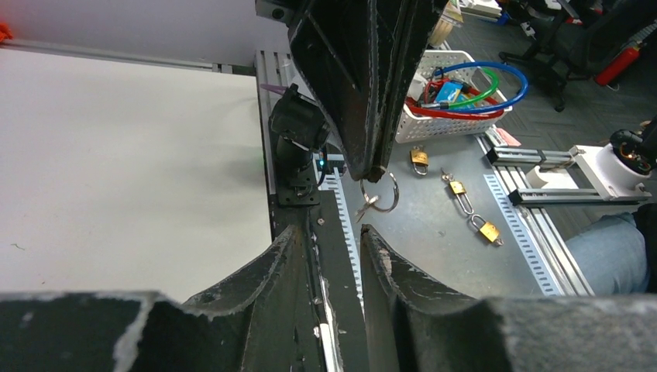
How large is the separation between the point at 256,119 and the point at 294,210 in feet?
0.671

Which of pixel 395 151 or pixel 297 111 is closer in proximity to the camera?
pixel 297 111

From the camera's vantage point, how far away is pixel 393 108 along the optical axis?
0.142 metres

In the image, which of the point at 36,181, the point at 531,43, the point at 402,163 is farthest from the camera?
the point at 531,43

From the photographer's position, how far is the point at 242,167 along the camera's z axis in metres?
0.563

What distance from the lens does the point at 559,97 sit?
2756 mm

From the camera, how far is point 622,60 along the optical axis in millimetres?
3079

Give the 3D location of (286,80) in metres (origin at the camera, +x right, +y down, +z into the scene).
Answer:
(-0.102, -0.228, 0.719)

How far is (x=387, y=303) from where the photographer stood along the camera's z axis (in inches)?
2.87

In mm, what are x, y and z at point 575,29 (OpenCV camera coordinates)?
(1787, -1168, 2455)

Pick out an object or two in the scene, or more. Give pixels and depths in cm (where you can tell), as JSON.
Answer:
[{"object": "small key", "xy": [367, 204]}, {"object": "metal bench", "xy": [434, 233], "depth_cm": 59.7}]

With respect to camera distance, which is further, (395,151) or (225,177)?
(395,151)

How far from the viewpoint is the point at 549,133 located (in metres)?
2.461

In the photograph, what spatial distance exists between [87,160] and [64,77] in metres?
0.188

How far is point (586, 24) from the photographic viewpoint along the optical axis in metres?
2.551

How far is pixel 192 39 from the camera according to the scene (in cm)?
69.7

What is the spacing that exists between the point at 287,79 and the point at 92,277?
505mm
